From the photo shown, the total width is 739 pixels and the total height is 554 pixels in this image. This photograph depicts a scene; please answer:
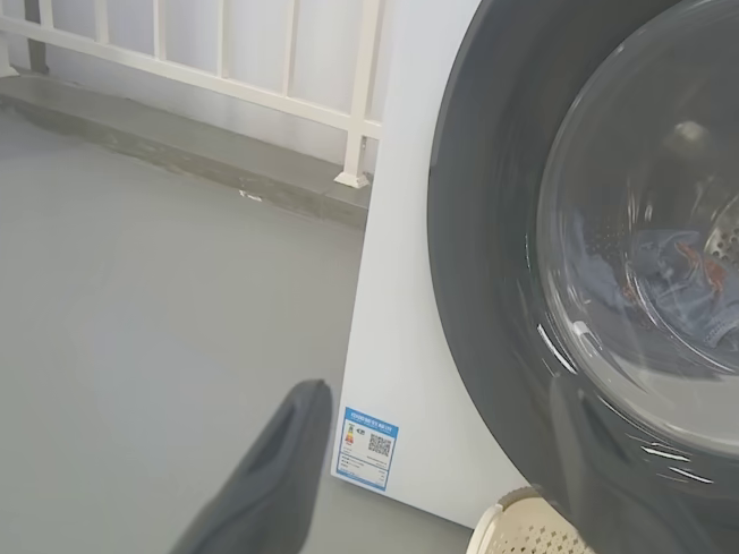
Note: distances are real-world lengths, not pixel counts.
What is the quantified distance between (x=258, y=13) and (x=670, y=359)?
1.31 meters

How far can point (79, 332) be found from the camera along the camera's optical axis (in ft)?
3.10

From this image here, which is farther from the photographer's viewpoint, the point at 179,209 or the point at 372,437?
the point at 179,209

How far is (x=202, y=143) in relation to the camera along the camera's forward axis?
1.60 metres

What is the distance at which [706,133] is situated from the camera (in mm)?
426

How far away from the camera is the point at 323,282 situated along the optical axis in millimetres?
1201

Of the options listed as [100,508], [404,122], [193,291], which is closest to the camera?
[404,122]

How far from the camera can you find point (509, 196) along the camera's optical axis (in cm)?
46.9

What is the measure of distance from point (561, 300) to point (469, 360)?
10.5cm

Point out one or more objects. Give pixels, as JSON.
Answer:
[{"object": "clothes", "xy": [678, 288]}]

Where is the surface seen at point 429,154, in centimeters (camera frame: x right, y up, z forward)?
(5.5, 10.7, 49.8)

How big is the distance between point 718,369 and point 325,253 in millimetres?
960

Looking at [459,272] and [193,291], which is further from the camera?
[193,291]

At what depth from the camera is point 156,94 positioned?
1727 mm

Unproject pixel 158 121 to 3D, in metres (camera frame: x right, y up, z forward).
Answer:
(-0.580, 0.429, 1.692)

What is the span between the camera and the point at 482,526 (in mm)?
484

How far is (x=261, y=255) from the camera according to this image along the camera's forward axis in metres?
1.26

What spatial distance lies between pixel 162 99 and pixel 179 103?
0.06 m
